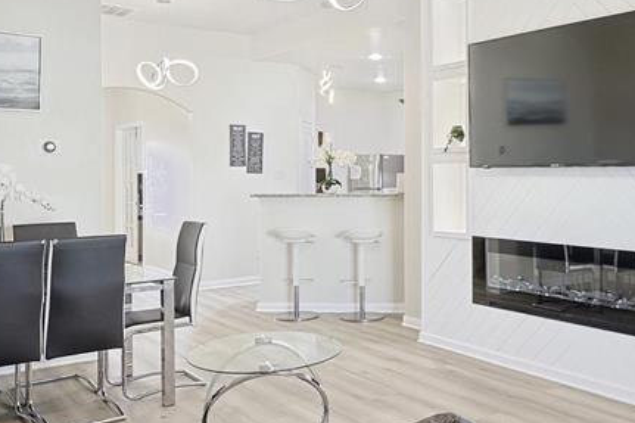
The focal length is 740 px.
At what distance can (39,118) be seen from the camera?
576cm

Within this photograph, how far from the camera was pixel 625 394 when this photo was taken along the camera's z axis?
14.1ft

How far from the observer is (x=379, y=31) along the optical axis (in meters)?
7.50

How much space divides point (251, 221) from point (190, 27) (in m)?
2.49

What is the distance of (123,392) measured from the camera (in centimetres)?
495

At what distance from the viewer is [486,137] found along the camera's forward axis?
5.19m

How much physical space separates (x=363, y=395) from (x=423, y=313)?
4.99 feet

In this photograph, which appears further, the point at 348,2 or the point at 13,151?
the point at 348,2

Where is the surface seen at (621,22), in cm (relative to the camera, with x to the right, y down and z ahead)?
(180, -112, 414)

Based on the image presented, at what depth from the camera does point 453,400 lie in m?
4.47

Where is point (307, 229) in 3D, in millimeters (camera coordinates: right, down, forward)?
(-66, 167, 7518)

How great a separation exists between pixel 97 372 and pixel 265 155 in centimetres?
493

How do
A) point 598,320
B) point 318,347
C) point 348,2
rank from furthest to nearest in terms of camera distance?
1. point 348,2
2. point 598,320
3. point 318,347

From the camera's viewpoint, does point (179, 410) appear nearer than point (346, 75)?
Yes

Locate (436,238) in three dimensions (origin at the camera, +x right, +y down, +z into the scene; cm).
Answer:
(98, 21, 589)

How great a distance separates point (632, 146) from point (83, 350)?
330cm

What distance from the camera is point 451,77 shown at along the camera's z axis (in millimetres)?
5702

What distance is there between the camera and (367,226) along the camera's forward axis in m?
7.39

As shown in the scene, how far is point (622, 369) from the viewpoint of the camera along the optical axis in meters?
4.33

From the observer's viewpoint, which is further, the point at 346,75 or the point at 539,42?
the point at 346,75

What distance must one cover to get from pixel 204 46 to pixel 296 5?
179 centimetres

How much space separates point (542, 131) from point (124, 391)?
315 cm

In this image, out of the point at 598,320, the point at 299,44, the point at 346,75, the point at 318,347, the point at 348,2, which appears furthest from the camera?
the point at 346,75
